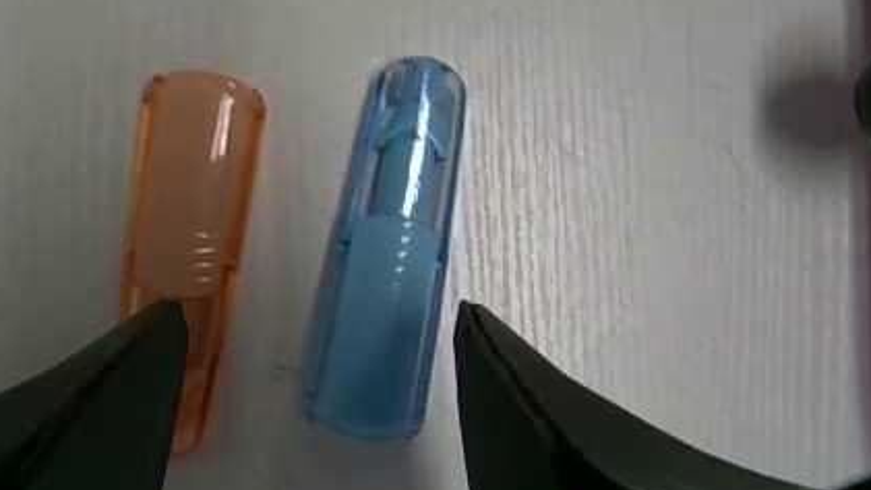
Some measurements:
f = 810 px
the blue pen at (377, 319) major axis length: 8 cm
